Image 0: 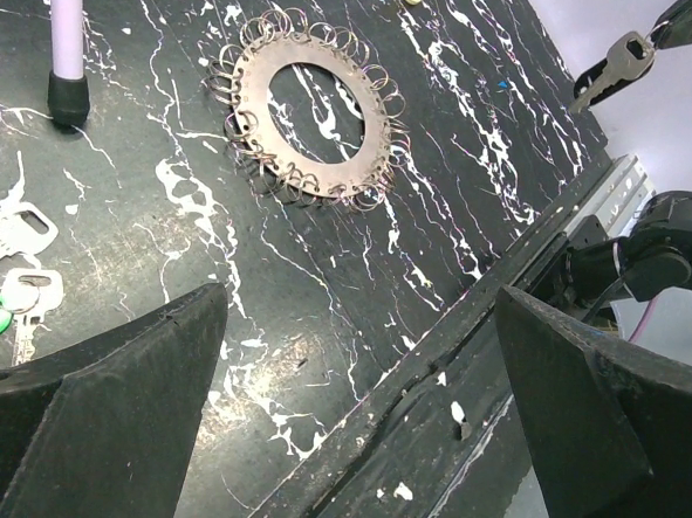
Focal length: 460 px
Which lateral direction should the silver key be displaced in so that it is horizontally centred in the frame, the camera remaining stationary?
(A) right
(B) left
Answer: A
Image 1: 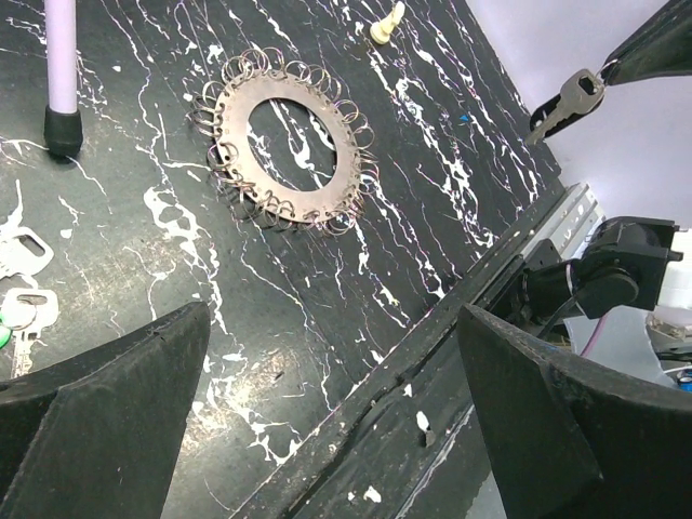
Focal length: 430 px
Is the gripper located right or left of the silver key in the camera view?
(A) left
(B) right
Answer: B
